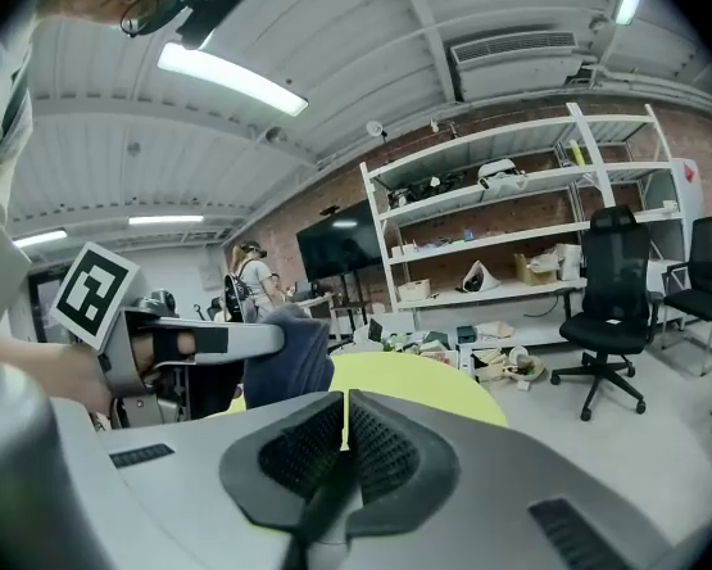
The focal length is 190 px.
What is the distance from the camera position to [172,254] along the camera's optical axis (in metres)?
3.768

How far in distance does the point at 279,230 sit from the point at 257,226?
80.4 cm

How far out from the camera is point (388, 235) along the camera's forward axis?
246.2 centimetres

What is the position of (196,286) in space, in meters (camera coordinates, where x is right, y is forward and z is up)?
(-4.073, 4.162, 0.001)

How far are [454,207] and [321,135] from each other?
80.63 inches

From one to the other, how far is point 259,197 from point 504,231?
13.792 feet

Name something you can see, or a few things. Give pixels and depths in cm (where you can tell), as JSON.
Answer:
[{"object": "black chair", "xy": [611, 284]}, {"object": "cloth", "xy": [286, 360], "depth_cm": 16.2}]

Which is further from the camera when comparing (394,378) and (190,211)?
(190,211)

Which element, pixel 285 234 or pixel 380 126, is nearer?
pixel 380 126

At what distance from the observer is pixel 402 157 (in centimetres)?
225.3

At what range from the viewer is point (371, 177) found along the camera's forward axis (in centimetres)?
180.0

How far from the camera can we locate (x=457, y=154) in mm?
1576

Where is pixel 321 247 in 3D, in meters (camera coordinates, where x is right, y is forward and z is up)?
(-0.447, 2.496, 0.495)

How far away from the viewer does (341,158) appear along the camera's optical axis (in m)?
2.510

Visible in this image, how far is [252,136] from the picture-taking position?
1838mm

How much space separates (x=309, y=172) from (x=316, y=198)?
47.1 cm

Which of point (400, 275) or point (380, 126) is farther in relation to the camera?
point (400, 275)

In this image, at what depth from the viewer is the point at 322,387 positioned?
17.9 cm
